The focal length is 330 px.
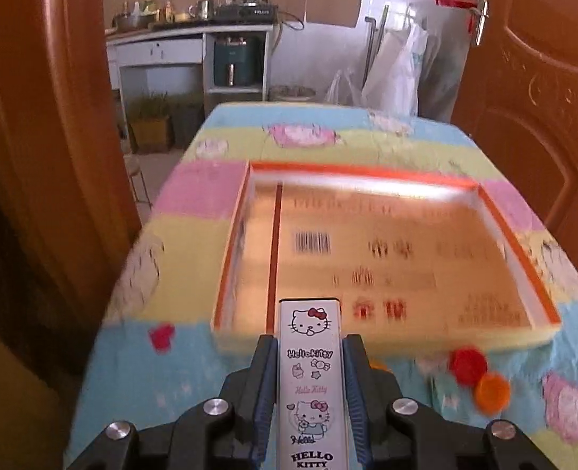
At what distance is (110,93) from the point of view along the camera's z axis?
0.236 meters

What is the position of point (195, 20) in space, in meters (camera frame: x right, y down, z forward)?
(-0.498, -1.104, 1.363)

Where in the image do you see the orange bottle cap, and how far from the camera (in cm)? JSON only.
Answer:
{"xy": [493, 391], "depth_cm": 18.6}

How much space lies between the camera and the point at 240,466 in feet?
0.209

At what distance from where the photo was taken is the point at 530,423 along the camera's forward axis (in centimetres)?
16.9

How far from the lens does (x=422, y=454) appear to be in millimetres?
55

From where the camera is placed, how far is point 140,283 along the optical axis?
26.1cm

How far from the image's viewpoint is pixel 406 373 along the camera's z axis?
0.693 ft

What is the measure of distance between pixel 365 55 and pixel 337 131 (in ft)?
5.565

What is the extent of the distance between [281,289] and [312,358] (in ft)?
0.522

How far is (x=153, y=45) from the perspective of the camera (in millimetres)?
1377

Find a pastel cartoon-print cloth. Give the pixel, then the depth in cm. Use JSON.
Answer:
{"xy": [188, 367], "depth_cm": 20.9}

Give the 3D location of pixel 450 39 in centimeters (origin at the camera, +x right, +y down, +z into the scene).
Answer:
(83.2, -107.2, 135.3)

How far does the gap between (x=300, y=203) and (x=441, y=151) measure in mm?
326

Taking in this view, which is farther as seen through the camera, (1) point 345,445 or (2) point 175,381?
(2) point 175,381

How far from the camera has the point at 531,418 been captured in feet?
0.566

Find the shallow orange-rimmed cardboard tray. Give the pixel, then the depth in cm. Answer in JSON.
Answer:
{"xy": [456, 261], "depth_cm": 29.9}

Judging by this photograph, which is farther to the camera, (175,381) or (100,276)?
(100,276)

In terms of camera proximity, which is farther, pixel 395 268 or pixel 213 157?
pixel 213 157

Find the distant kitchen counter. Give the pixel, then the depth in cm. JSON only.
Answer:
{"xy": [188, 33], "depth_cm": 135.2}

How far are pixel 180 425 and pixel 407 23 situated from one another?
7.678 ft
